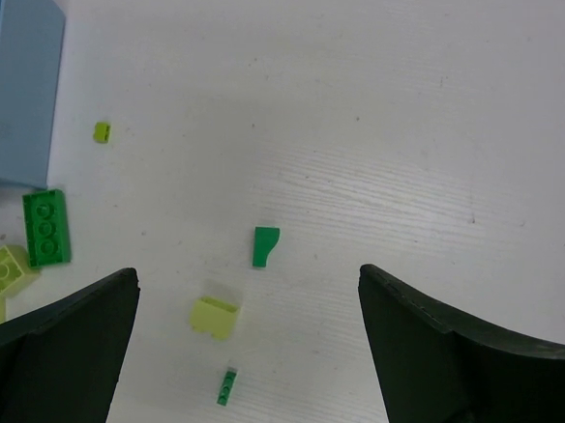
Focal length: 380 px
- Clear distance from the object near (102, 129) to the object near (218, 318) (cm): 16.0
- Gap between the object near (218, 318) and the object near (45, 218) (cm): 11.8
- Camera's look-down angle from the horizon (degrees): 83
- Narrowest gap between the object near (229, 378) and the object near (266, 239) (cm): 8.4
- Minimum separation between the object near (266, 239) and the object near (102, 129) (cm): 15.2
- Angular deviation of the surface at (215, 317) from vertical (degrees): 89
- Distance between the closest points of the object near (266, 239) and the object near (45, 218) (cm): 15.4
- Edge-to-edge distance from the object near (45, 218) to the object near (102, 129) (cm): 5.2
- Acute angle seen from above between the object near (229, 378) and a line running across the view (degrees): 71
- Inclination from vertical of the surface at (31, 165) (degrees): 1
